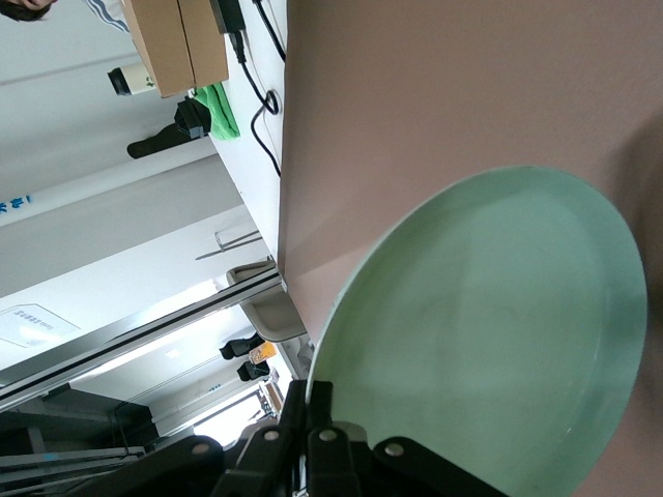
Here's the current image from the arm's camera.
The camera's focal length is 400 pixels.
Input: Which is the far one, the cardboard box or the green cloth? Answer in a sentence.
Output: The green cloth is further away.
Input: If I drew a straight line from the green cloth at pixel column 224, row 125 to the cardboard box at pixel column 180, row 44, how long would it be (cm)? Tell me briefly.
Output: roughly 21.0 cm
